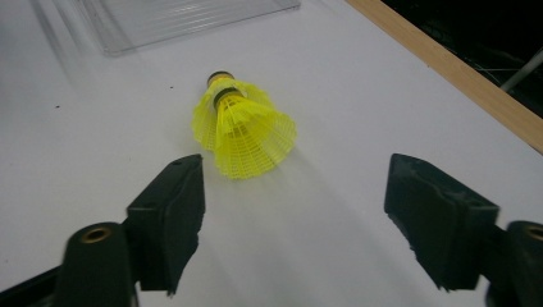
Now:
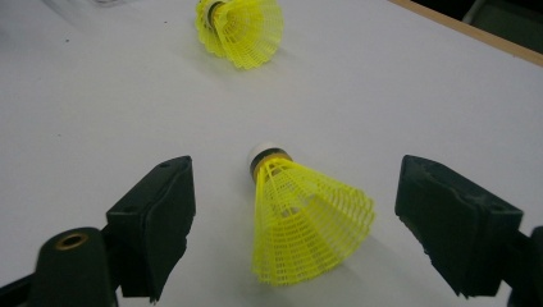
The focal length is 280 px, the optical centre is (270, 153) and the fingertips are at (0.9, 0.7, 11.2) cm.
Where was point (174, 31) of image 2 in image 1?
[177, 102]
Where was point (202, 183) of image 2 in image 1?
out of view
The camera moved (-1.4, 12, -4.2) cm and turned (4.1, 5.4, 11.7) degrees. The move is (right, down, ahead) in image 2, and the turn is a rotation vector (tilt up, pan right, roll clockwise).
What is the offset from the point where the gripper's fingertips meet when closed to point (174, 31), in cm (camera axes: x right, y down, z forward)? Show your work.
Match in image 1: (177, 102)
Lens distortion: small
Without the rotation = (177, 102) rotated by (-4.1, -5.4, -11.7) degrees = (141, 144)
Disparity in y = 144 - 31 = 113 px
Pixels from centre = 144 - 153 = -9 px
Depth = (focal length * move down - pixels from centre * move ahead) / disparity = (280 * 12 - (-9) * (-4.2)) / 113 = (3360 - 37.8) / 113 = 3322.2 / 113 = 29.4 cm
Right of the camera ~ -10.2 cm
Down from the camera ~ -13.0 cm
From the fingertips = (right, down, depth) - fingertips = (-10.2, -13.0, 29.4) - (0.9, 0.7, 11.2) = (-11.1, -13.7, 18.2) cm
If I closed now, would that point be between the fingertips? no
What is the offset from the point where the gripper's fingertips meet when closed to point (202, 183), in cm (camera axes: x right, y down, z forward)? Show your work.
Match in image 1: out of view, so can't triangulate
Depth ~ 18.0 cm
Right of the camera = (x - centre x) * depth / focal length = (202 - 270) * 18.0 / 280 = -4.4 cm
Down from the camera = (y - centre y) * depth / focal length = (183 - 153) * 18.0 / 280 = 1.9 cm
From the fingertips = (right, down, depth) - fingertips = (-4.4, 1.9, 18.0) - (0.9, 0.7, 11.2) = (-5.3, 1.2, 6.8) cm
If I closed now, would that point be between the fingertips? no
